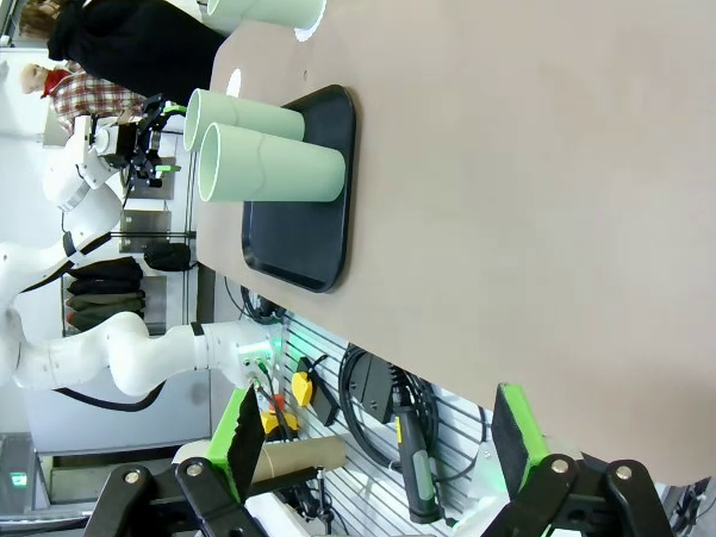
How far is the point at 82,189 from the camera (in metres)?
0.63

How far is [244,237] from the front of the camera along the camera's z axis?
76.7cm

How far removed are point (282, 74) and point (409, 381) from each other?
53.4cm

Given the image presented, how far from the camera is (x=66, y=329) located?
3.60 m

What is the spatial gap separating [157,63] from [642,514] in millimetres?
2017

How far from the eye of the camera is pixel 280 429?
3.018 feet

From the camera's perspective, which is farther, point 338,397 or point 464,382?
point 338,397

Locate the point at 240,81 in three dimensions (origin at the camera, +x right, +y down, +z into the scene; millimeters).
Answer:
(-256, -404, 850)

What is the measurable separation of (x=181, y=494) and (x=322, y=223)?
0.47m

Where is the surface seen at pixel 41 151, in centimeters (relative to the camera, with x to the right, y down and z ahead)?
(-295.8, -110.3, 315.1)

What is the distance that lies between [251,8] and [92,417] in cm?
458.3

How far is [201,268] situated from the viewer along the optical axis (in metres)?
4.31

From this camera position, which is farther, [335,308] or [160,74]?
[160,74]

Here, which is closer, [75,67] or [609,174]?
[609,174]

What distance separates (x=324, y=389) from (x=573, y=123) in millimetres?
692

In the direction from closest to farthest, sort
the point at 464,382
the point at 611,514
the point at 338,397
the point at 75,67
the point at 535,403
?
the point at 611,514 → the point at 535,403 → the point at 464,382 → the point at 338,397 → the point at 75,67

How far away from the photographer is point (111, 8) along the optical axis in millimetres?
1427

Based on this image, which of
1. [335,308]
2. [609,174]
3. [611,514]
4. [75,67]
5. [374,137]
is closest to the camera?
[611,514]

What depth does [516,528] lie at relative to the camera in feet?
0.25

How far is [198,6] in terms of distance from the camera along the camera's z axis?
5.396 feet

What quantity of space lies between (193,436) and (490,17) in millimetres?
5027

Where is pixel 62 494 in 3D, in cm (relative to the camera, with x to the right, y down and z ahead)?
(-346.5, 260.3, 367.0)

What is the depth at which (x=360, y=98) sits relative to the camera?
1.588 ft
